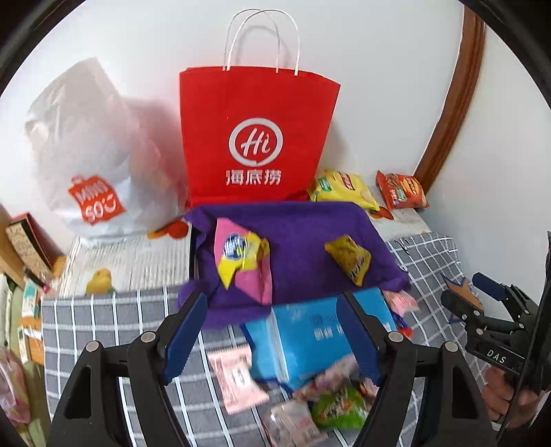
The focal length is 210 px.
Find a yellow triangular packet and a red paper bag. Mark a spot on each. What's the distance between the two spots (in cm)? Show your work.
Yellow triangular packet: pixel (350, 258), depth ≈ 31.9 cm
Red paper bag: pixel (255, 138), depth ≈ 29.8 cm
Offset across the image ≈ 23.7 cm
Depth offset = 31.9 - 29.8 = 2.1 cm
Straight-line distance = √(offset across the image² + depth offset²) = √(23.7² + 2.1²) = 23.8 cm
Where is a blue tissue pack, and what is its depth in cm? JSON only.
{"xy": [310, 337], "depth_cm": 20.8}
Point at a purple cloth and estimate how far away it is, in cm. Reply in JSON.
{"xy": [303, 234], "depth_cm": 39.0}
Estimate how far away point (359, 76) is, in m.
0.32
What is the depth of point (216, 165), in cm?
32.0
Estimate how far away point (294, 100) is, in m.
0.26
